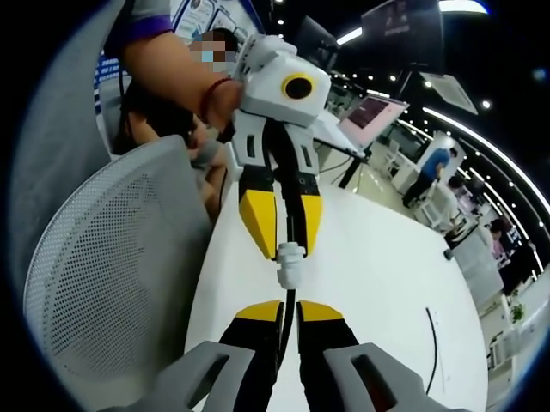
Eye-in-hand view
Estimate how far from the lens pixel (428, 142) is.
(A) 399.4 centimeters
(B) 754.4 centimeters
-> A
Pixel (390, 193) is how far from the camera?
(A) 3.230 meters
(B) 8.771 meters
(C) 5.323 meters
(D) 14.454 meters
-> A
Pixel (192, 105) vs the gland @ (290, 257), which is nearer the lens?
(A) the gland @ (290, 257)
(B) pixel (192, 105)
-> A
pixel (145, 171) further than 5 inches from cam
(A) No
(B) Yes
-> B
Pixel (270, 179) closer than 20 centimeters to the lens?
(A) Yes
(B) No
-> A
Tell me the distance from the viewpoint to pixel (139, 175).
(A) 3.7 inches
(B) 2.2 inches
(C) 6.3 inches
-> C
